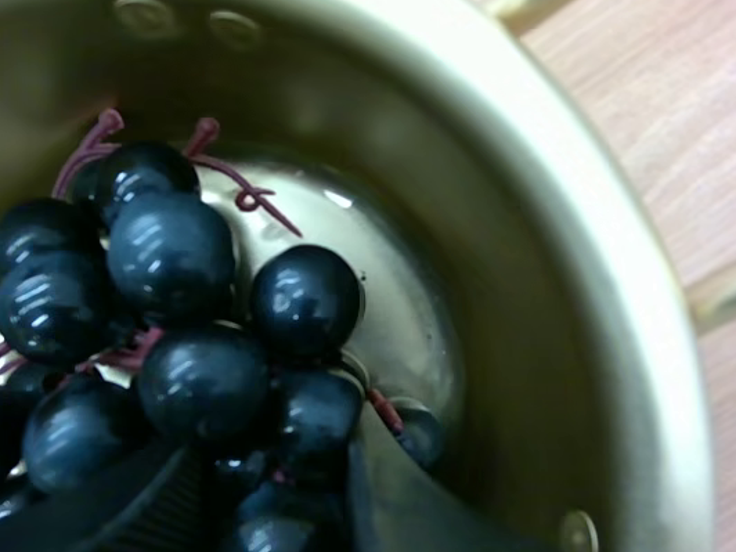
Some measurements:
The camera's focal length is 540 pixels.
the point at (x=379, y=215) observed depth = 13.6 centimeters.
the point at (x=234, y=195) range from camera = 13.9 centimeters.
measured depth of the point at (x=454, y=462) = 13.9 centimeters.
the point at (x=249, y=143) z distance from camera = 13.6 centimeters.
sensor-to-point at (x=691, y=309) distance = 14.2 centimeters.
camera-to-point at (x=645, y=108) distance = 14.0 centimeters.
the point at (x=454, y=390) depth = 13.8 centimeters.
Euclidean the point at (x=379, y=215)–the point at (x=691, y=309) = 8.5 centimeters.
